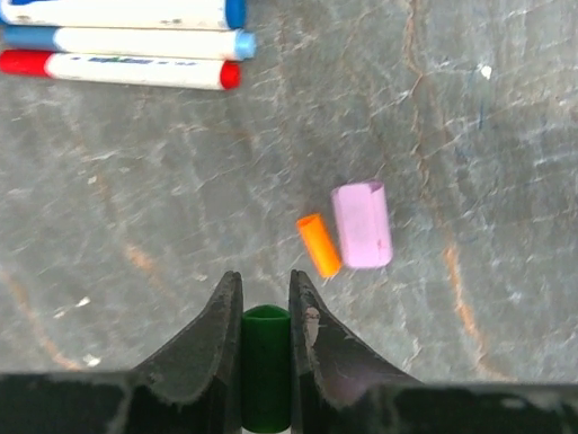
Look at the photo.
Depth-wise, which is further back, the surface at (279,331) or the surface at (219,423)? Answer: The surface at (279,331).
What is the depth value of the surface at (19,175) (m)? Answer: 0.270 m.
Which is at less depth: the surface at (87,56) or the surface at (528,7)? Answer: The surface at (528,7).
